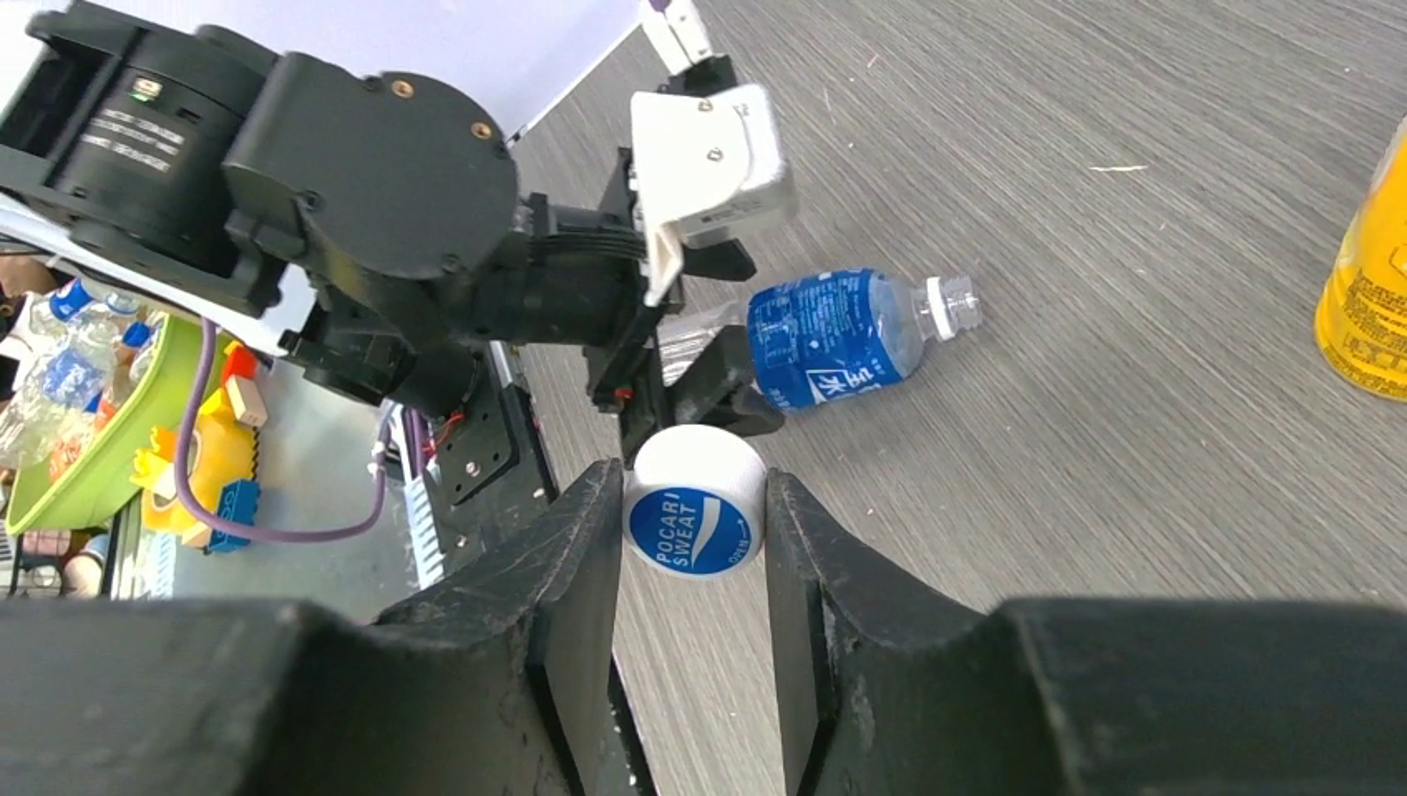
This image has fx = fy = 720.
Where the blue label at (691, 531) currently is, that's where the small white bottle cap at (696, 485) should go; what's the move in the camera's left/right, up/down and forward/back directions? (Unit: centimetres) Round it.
left by 0, down by 1 and forward by 0
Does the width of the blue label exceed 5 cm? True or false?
False.
